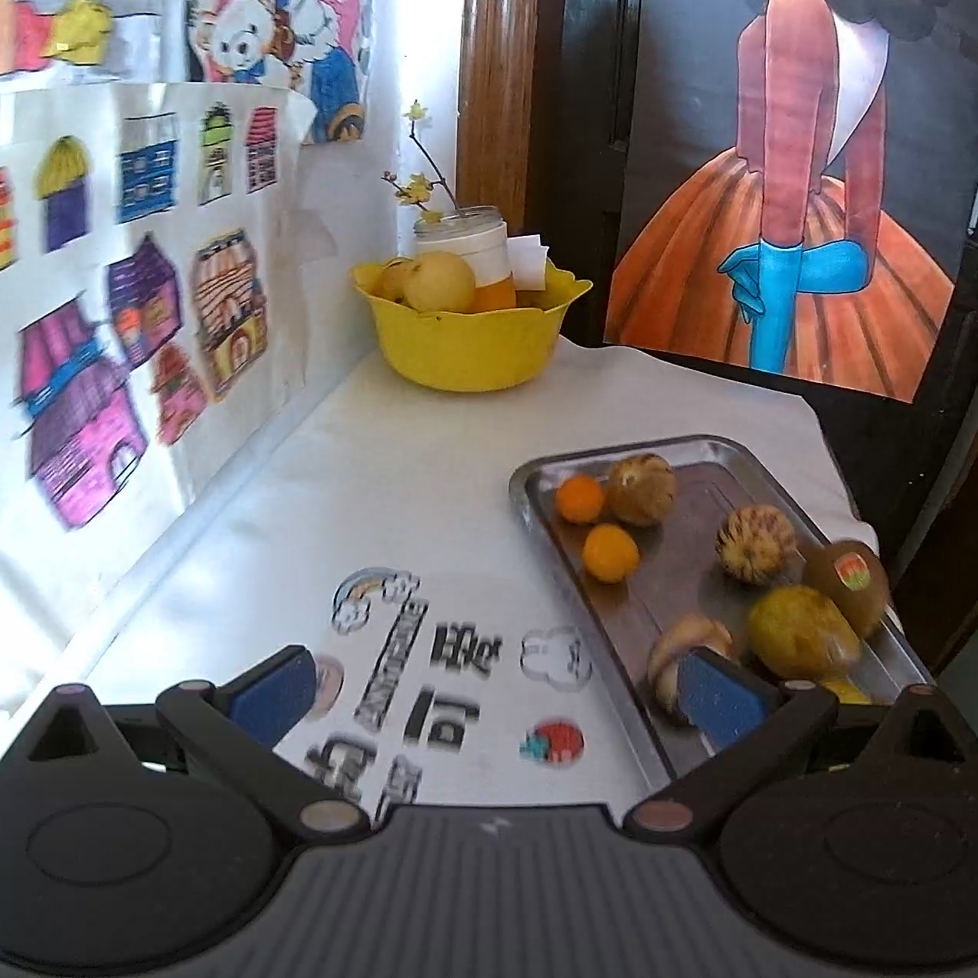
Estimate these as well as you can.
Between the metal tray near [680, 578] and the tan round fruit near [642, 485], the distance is 6.6 centimetres.
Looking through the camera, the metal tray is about 33.8 centimetres away.
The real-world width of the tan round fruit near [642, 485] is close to 4.8 centimetres.
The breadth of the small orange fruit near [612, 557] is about 3.5 centimetres.
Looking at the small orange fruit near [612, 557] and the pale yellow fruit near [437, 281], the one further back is the pale yellow fruit.
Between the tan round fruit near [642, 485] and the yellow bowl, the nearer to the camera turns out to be the tan round fruit.
